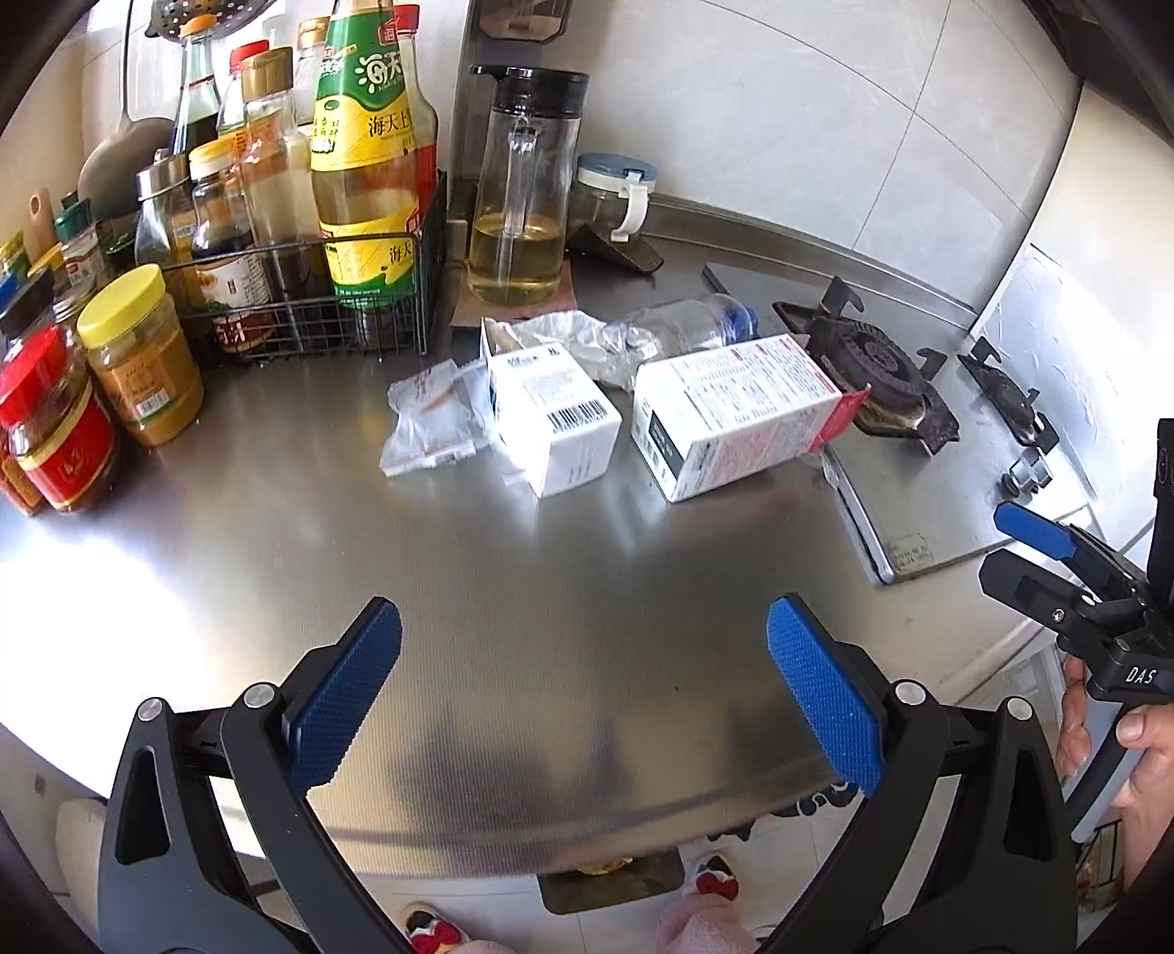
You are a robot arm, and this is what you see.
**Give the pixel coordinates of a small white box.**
column 555, row 418

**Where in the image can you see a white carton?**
column 729, row 414

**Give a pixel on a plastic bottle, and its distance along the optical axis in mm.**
column 690, row 323, 266mm

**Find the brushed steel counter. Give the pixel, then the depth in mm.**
column 513, row 572, 213mm

